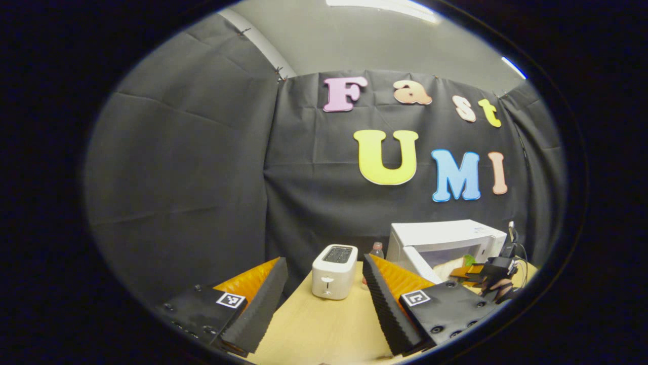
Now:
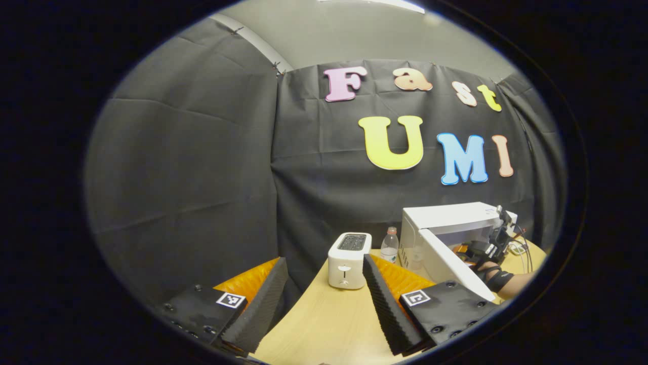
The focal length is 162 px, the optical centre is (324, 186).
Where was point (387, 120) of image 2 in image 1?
[382, 134]
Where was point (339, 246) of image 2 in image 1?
[324, 258]
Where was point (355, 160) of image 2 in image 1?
[347, 173]
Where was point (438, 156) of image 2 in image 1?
[431, 173]
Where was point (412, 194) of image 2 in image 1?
[402, 210]
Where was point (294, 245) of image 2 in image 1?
[281, 253]
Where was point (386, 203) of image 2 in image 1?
[375, 217]
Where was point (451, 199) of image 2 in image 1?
[441, 216]
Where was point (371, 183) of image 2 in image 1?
[361, 197]
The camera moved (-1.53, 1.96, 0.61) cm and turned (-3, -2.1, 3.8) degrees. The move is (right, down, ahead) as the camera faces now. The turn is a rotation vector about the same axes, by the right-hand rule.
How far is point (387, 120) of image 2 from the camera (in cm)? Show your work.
In image 1: (382, 134)
Lens distortion: too large to triangulate
Depth ≈ 77.0 cm
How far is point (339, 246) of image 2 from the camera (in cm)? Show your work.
In image 1: (324, 258)
Lens distortion: too large to triangulate
Depth ≈ 52.6 cm
